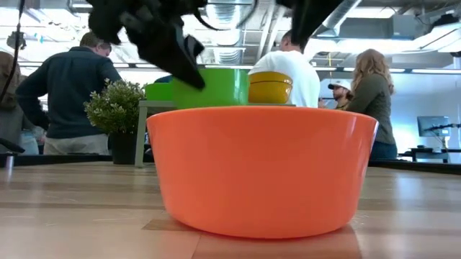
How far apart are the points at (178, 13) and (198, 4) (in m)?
0.028
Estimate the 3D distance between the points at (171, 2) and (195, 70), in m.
0.088
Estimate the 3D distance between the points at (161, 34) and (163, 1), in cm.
4.6
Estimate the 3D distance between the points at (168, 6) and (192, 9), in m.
0.036
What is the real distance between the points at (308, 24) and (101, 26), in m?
0.245
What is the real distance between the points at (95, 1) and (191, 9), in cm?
14.1
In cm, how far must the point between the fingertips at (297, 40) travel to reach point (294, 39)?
1.1
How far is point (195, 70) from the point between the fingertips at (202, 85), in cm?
2.0
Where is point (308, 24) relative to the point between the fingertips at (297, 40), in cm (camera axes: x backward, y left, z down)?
2.2, -0.8, -1.3
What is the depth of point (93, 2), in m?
0.332
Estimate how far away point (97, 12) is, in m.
0.216
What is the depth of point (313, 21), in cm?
31.0
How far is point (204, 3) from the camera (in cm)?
30.8
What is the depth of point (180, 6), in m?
0.298
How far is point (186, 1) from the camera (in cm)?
29.2
